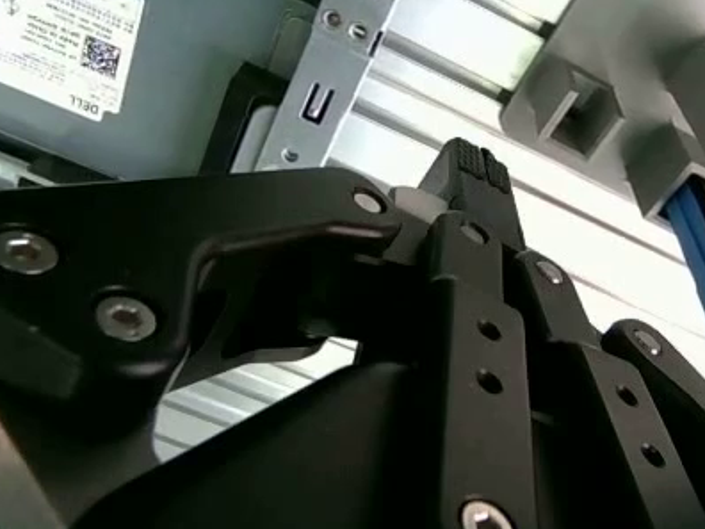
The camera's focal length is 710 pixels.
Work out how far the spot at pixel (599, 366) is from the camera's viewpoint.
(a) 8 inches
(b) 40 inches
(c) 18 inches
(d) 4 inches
d

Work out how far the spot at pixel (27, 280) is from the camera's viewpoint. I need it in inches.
3 inches.

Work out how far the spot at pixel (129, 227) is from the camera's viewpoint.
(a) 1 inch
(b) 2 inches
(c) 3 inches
c

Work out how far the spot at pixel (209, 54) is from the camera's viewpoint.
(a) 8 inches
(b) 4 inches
a

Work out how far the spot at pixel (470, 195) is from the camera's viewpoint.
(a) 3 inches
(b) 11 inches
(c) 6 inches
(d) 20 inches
c

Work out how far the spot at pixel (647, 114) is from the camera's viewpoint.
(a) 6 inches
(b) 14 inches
b

